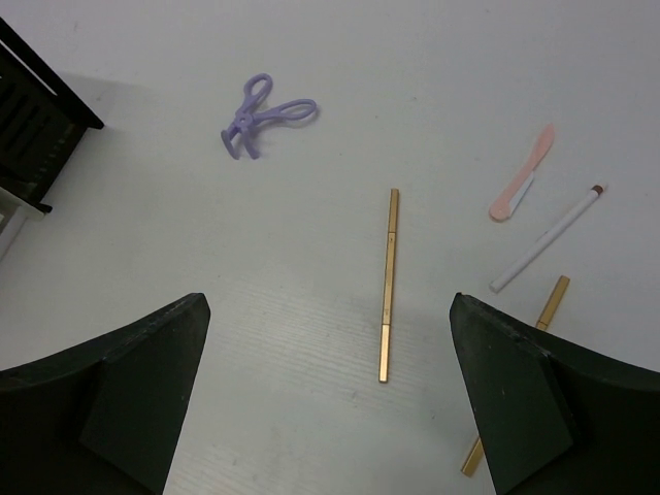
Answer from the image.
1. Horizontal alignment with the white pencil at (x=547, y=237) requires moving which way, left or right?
right
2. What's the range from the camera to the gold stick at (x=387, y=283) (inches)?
about 12.0 in
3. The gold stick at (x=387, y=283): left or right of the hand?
right
